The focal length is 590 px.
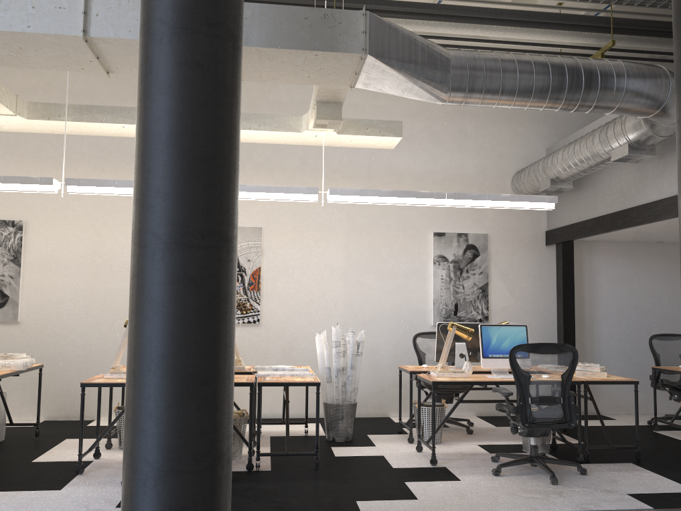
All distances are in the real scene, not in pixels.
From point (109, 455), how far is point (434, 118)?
5.47 metres

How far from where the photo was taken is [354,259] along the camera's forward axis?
24.6ft

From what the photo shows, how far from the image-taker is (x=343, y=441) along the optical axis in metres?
5.91

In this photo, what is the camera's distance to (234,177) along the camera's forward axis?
3.02 meters

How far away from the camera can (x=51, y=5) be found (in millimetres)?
3695

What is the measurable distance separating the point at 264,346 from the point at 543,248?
3.84 meters

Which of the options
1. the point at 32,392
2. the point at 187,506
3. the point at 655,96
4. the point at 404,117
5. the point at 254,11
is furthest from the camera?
the point at 404,117

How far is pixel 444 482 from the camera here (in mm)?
4581

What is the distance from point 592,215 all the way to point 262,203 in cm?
389

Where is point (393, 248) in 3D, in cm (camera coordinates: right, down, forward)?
(67, -8, 756)

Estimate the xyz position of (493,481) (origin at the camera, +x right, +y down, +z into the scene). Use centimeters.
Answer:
(120, 177, 462)

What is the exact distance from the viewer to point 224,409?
9.46ft

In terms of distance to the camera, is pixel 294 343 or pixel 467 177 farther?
pixel 467 177

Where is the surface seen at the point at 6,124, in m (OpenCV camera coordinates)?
(-3.28, -1.28, 5.85)

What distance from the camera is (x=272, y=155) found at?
7475 millimetres

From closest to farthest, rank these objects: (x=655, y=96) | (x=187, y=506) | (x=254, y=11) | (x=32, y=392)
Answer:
(x=187, y=506) < (x=254, y=11) < (x=655, y=96) < (x=32, y=392)

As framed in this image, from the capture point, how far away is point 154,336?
276 cm

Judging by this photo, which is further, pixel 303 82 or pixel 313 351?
pixel 313 351

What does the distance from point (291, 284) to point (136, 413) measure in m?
4.62

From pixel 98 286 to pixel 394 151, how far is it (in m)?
4.02

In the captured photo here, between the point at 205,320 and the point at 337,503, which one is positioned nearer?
the point at 205,320

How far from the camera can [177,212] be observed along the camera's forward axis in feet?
9.22

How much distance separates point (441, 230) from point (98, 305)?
4332 mm
